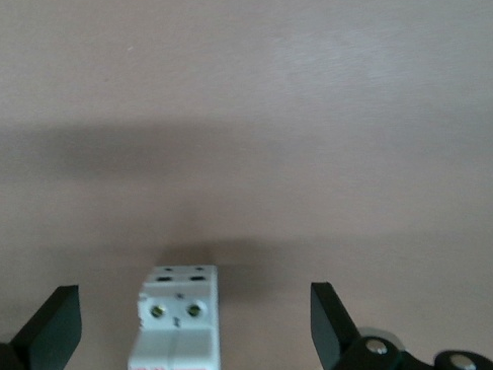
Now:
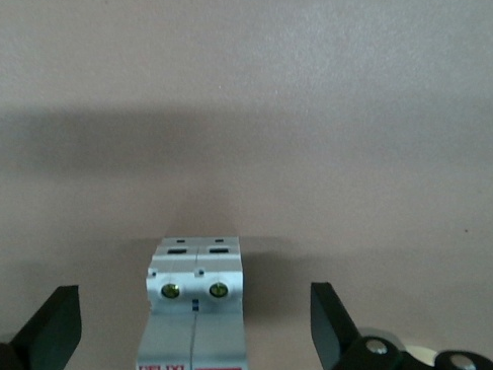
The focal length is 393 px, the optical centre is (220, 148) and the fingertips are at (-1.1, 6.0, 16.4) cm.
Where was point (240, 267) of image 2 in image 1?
[214, 290]
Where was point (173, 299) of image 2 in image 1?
[159, 317]
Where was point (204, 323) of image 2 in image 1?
[182, 336]
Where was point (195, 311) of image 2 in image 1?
[176, 327]
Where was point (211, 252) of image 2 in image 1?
[190, 280]
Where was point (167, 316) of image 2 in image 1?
[154, 330]
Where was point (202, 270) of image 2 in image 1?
[183, 294]
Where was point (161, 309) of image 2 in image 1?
[149, 325]
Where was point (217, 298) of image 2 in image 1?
[193, 316]
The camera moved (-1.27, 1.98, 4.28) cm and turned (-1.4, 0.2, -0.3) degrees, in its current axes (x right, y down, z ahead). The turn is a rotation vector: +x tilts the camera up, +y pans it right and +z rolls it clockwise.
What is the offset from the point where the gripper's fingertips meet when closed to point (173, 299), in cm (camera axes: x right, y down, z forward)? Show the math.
Match in image 1: (159, 317)
Lens distortion: small
Without the rotation = (159, 317) rotated by (1.4, -0.2, 0.3) degrees = (157, 306)
Disparity in x = 157 - 173 = -16 px
Pixels from centre = 157 - 220 = -63 px
Depth = (focal length * move right - pixels from centre * move ahead) / disparity = (393 * (-1.27) - (-63) * 4.28) / (-16) = (-499.11 - (-269.64)) / (-16) = -229.47 / (-16) = 14.3 cm
Right of the camera = (x - centre x) * depth / focal length = (173 - 220) * 14.3 / 393 = -1.7 cm
Down from the camera = (y - centre y) * depth / focal length = (299 - 148) * 14.3 / 393 = 5.5 cm
Offset = (right, down, depth) - fingertips = (-1.7, 5.5, 14.3) - (-1.1, 6.0, 16.4) = (-0.6, -0.5, -2.1) cm
Would closing now pinch that exact spot? yes
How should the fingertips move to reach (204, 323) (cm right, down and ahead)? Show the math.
Match in image 1: (182, 336)
Lens distortion: small
Without the rotation = (182, 336) rotated by (1.4, -0.2, 0.3) degrees = (180, 324)
Disparity in x = 180 - 204 = -24 px
Pixels from centre = 180 - 220 = -40 px
Depth = (focal length * move right - pixels from centre * move ahead) / disparity = (393 * (-1.27) - (-40) * 4.28) / (-24) = (-499.11 - (-171.2)) / (-24) = -327.91 / (-24) = 13.7 cm
Right of the camera = (x - centre x) * depth / focal length = (204 - 220) * 13.7 / 393 = -0.6 cm
Down from the camera = (y - centre y) * depth / focal length = (323 - 148) * 13.7 / 393 = 6.1 cm
Offset = (right, down, depth) - fingertips = (-0.6, 6.1, 13.7) - (-1.1, 6.0, 16.4) = (0.5, 0.1, -2.7) cm
Would closing now pinch that exact spot? maybe
